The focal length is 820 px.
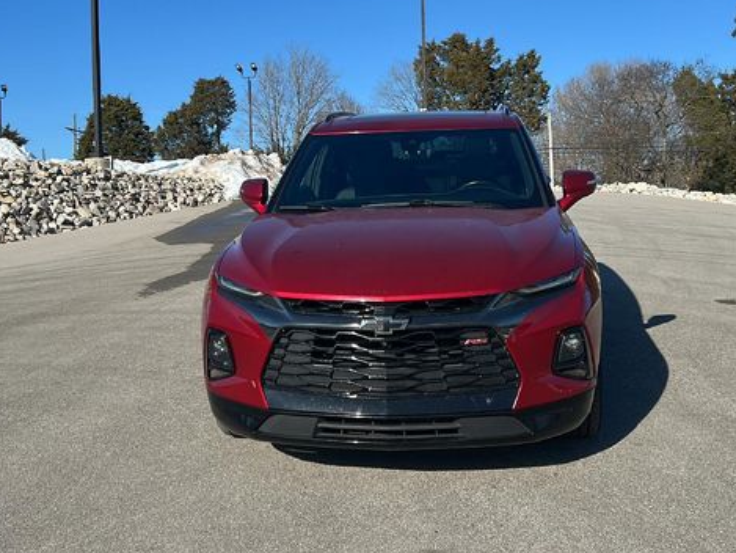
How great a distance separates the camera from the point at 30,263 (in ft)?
41.7

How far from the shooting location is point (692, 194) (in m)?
29.1

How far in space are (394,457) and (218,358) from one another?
101 cm

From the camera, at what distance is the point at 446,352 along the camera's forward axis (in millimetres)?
3468

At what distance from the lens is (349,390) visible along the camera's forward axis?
137 inches

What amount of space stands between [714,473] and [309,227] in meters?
2.31

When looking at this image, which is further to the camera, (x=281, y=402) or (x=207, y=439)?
(x=207, y=439)

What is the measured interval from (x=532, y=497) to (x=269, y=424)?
1203mm

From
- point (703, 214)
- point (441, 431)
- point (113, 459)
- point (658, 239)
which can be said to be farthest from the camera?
point (703, 214)

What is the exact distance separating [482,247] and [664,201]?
2061cm

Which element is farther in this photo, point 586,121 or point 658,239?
point 586,121

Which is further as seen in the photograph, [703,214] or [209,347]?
[703,214]

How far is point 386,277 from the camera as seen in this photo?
140 inches

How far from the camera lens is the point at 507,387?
3485mm

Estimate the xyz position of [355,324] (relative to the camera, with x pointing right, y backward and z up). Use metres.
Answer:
(-0.05, -3.47, -0.20)

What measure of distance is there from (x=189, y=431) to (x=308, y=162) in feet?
6.20

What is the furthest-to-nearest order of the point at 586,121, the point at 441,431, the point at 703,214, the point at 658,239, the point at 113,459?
1. the point at 586,121
2. the point at 703,214
3. the point at 658,239
4. the point at 113,459
5. the point at 441,431

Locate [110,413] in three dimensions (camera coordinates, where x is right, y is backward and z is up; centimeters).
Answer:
(-154, -497, -82)

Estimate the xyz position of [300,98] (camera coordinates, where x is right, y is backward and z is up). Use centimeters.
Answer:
(-429, -5187, 1132)

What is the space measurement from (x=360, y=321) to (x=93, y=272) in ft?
27.9

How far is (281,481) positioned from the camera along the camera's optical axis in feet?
12.8

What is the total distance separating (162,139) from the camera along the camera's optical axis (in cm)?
6547

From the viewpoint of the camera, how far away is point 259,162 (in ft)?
113
